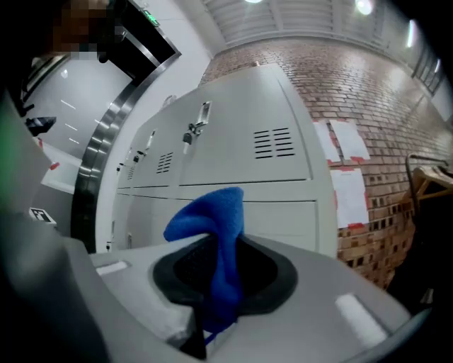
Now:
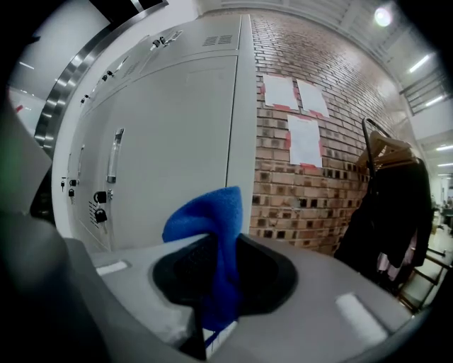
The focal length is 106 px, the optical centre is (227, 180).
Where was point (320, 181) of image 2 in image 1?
[366, 237]
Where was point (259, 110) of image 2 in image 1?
hidden
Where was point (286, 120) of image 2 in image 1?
[330, 178]
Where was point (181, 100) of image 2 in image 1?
hidden
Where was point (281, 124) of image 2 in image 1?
hidden
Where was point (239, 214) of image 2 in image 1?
on the gripper
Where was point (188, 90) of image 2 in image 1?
hidden
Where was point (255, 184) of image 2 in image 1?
hidden
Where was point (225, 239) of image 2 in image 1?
on the gripper
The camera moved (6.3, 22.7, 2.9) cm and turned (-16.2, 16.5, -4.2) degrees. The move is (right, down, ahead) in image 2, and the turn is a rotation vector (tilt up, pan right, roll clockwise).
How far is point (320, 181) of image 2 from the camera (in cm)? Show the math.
Match in image 1: (366, 237)
Lens distortion: too large to triangulate
Depth by eye ≈ 49.5 cm
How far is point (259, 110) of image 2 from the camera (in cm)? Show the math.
Match in image 1: hidden, so can't triangulate
Depth by eye ≈ 54.4 cm
